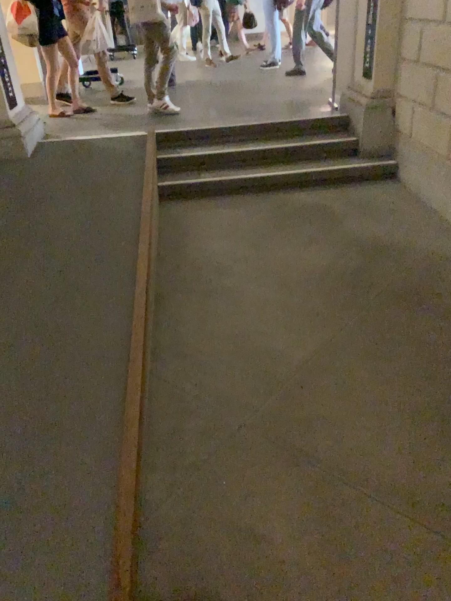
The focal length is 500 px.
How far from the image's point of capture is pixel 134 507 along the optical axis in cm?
160

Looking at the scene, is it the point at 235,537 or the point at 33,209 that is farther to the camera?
the point at 33,209

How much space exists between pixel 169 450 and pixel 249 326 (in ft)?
2.87

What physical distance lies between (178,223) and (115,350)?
1.80 m

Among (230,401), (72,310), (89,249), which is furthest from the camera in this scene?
(89,249)

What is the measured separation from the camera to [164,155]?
4.53 meters

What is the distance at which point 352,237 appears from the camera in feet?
11.2

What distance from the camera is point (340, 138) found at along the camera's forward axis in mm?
4574

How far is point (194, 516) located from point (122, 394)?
573mm

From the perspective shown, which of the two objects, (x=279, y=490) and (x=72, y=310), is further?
(x=72, y=310)

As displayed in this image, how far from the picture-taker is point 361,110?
438cm

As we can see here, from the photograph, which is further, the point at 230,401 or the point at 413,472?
the point at 230,401

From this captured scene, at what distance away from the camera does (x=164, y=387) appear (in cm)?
222

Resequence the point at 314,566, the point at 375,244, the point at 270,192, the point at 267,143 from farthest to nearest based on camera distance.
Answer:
the point at 267,143
the point at 270,192
the point at 375,244
the point at 314,566

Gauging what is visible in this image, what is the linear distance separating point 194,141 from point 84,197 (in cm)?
152

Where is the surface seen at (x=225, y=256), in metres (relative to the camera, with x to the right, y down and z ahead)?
(0.01, -0.25, 3.30)

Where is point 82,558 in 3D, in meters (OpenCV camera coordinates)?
(-0.42, 0.79, 1.48)

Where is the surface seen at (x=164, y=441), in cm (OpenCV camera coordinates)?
(-23, 57, 194)

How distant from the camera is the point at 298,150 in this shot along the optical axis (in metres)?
4.66

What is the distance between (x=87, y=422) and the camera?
1889 mm

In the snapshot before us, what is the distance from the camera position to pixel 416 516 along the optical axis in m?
1.59

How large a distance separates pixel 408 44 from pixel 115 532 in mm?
3914

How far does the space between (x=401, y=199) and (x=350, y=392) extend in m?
2.36
